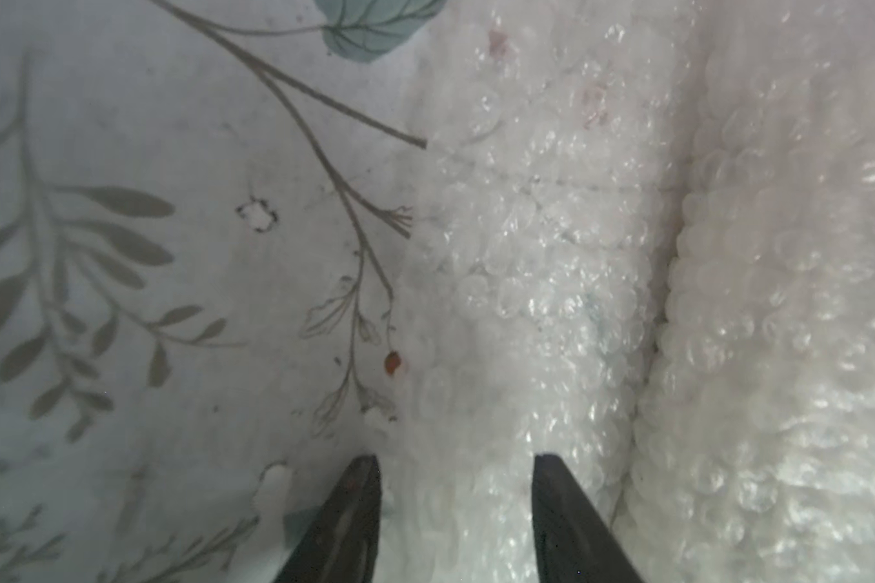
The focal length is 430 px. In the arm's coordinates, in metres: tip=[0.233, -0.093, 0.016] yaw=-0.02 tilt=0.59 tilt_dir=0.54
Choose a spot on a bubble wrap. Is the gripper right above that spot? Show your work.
Bubble wrap: at (568, 66)
Going straight down, the gripper lands at: (451, 453)
Error right in the image ≈ 0.035 m
Error up in the image ≈ 0.086 m
Image right, in the arm's axes = (cos(yaw), sin(yaw)) = (cos(-0.02), sin(-0.02)) = (1.000, -0.020)
Image up, in the arm's axes = (-sin(yaw), cos(yaw)) = (0.020, 1.000)
Move = error right × image right + error up × image up = 0.035 × (1.000, -0.020) + 0.086 × (0.020, 1.000) = (0.037, 0.085) m
New position = tip + move = (0.233, -0.093) + (0.037, 0.085) = (0.270, -0.008) m
Distance to move = √(0.037² + 0.085²) = 0.093 m
Lined up (within 0.02 m)? 0.093 ≥ 0.02, so no
